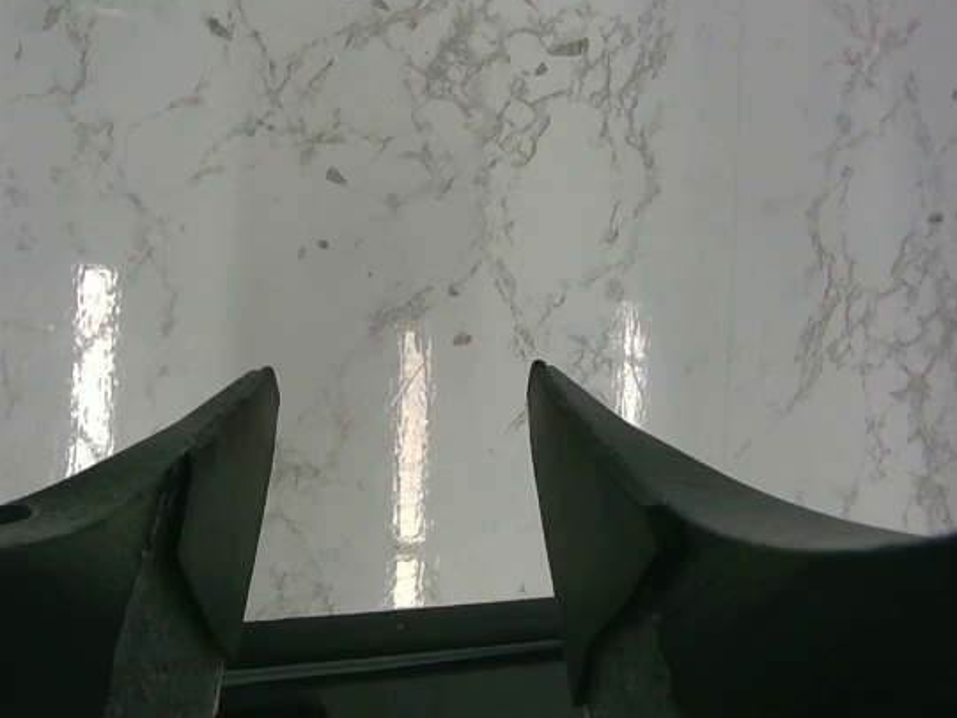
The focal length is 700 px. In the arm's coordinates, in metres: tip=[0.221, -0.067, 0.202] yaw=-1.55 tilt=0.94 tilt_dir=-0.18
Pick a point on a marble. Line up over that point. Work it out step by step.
Marble: at (397, 392)
Where the gripper would land: (296, 346)
Error right in the picture ≈ 0.052 m
Error up in the picture ≈ -0.024 m
Picture right, in the arm's axes = (cos(yaw), sin(yaw)) = (cos(-1.55), sin(-1.55)) = (0.021, -1.000)
Picture up, in the arm's axes = (-sin(yaw), cos(yaw)) = (1.000, 0.021)
Move = error right × picture right + error up × picture up = 0.052 × (0.021, -1.000) + (-0.024) × (1.000, 0.021) = (-0.023, -0.053) m
Goal = tip + move = (0.221, -0.067) + (-0.023, -0.053) = (0.198, -0.120) m
Length of the move = √((-0.023)² + (-0.053)²) = 0.058 m
Lined up before the move (within 0.02 m)? 0.058 ≥ 0.02, so no
